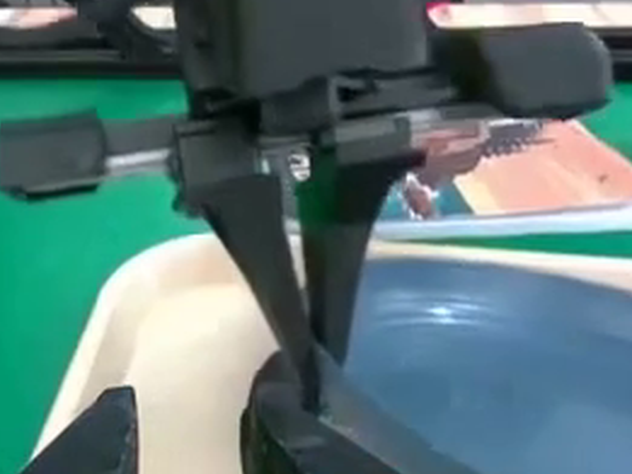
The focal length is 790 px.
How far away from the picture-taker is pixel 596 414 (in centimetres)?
30.8

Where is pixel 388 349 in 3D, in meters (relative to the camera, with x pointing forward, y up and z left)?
(0.314, -0.044, -0.026)

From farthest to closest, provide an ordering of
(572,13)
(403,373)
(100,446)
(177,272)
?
(572,13) > (177,272) > (403,373) > (100,446)

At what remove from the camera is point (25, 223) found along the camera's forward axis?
464 millimetres

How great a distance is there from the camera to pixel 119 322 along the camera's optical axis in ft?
1.257

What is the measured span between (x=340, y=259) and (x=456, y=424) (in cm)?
8.0

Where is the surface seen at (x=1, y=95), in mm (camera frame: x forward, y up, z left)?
(615, 118, 256)

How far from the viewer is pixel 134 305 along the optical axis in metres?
0.397

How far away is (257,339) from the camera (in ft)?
1.290

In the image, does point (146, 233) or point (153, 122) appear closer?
point (153, 122)

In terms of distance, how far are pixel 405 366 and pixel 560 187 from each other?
242mm

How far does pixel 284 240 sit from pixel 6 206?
11.93 inches

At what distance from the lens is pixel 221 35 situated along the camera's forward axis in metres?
0.208

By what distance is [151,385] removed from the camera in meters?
0.360

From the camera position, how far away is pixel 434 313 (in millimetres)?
329

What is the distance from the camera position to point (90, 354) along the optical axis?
35.3 cm

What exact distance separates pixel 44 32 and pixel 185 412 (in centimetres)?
44.7

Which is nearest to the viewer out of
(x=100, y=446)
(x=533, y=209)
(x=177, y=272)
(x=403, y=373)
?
(x=100, y=446)

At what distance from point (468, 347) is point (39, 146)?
0.597 ft

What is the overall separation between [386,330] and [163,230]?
192 millimetres

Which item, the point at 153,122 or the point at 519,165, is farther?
the point at 519,165

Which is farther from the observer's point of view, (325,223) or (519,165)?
(519,165)

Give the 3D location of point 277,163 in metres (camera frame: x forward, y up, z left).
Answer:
(0.256, 0.023, 0.013)
